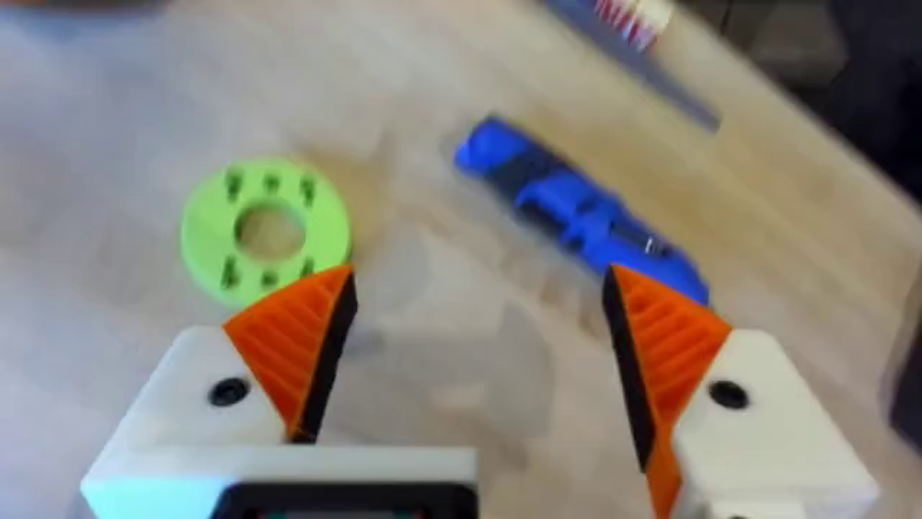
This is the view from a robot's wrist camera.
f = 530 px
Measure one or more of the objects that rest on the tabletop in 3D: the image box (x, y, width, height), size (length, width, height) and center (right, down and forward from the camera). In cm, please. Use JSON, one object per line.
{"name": "blue utility knife", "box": [455, 117, 254, 189], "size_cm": [19.2, 4.3, 4.6], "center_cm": [8.1, -2.3, 36.0]}

